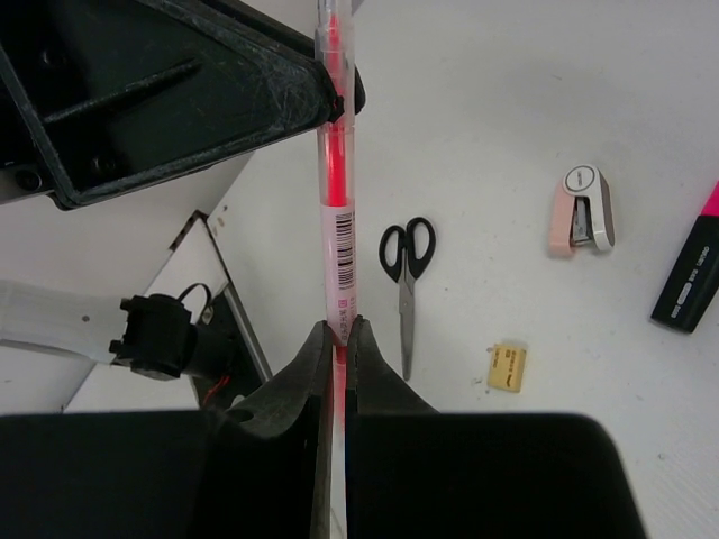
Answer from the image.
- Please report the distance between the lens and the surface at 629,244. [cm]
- ~31.2 cm.
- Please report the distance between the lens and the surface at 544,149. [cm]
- ~38.1 cm.
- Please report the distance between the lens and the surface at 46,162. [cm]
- ~12.4 cm.
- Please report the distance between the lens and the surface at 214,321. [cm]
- ~62.9 cm.
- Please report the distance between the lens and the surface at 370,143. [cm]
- ~54.0 cm.
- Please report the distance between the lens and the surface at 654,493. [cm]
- ~25.9 cm.
